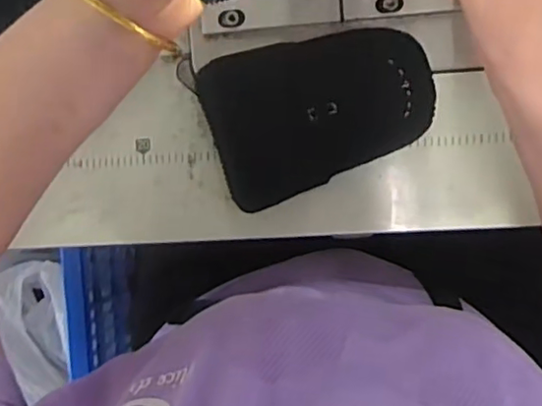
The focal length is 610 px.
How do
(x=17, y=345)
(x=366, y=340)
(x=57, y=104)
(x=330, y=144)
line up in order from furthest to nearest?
1. (x=17, y=345)
2. (x=330, y=144)
3. (x=366, y=340)
4. (x=57, y=104)

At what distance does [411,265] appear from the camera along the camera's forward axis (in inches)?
21.10

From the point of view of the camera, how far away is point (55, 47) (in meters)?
0.26

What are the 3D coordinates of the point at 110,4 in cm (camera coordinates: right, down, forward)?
(-6.5, -8.1, 24.7)

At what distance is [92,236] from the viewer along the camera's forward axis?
1.533ft

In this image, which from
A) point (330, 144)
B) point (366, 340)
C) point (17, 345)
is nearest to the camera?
point (366, 340)

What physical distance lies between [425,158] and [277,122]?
0.11 meters

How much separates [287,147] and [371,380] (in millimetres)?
191

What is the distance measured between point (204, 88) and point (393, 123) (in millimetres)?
136

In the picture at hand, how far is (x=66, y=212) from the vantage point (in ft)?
1.53

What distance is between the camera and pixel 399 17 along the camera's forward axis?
0.43 m

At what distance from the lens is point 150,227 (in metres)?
0.47

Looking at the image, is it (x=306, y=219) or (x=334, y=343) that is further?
(x=306, y=219)

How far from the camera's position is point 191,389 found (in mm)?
280

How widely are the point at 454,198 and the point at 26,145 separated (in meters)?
0.29

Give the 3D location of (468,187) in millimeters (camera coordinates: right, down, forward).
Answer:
(143, -11, 444)

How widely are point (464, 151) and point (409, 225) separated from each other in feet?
0.22

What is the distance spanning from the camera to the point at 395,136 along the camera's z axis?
1.380 feet

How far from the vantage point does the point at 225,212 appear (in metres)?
0.46

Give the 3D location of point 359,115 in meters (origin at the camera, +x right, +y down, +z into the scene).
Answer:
(0.061, -0.061, 0.423)

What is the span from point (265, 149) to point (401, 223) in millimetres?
115

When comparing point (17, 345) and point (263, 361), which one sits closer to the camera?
point (263, 361)

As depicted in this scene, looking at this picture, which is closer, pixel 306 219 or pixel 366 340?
pixel 366 340
